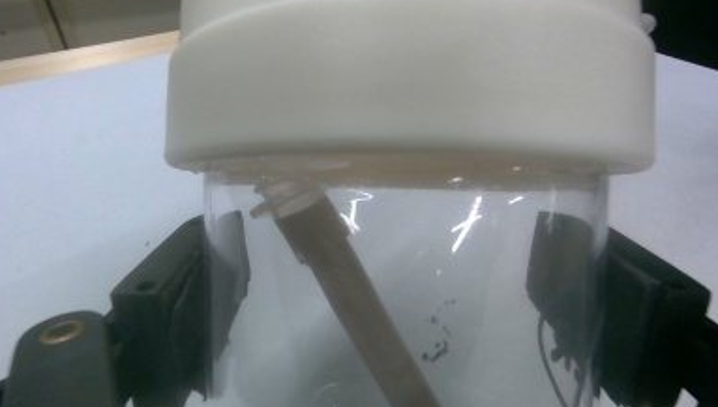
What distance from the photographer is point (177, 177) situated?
0.212 m

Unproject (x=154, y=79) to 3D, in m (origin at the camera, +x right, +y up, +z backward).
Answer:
(-0.147, 0.089, -0.287)

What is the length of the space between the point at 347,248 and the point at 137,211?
0.165 metres

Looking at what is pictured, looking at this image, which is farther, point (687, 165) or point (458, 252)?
point (687, 165)

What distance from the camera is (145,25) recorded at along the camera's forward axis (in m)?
1.322

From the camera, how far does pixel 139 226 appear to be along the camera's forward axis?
7.28 inches

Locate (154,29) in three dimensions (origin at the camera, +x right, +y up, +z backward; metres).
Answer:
(-0.691, 0.590, -1.351)

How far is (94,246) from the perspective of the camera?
17.3 cm

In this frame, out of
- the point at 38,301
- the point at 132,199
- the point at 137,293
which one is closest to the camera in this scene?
the point at 137,293

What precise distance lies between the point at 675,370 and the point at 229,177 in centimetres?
8.1

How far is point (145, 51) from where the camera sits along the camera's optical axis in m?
0.372

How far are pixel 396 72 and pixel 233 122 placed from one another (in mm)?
26

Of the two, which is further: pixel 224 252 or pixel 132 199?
pixel 132 199

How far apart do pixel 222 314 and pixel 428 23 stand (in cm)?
6.0

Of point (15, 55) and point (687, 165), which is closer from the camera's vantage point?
point (687, 165)

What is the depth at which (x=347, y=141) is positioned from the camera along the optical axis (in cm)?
5.5

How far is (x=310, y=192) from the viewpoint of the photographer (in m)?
0.064

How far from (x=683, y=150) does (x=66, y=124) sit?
0.398 metres

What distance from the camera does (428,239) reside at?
64mm

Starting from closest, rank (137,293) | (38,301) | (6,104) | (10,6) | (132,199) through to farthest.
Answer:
1. (137,293)
2. (38,301)
3. (132,199)
4. (6,104)
5. (10,6)

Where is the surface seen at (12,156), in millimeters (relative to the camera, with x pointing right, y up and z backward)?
(-186, 25, -212)

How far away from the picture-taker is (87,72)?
0.287m

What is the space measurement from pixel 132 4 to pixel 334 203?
1530mm
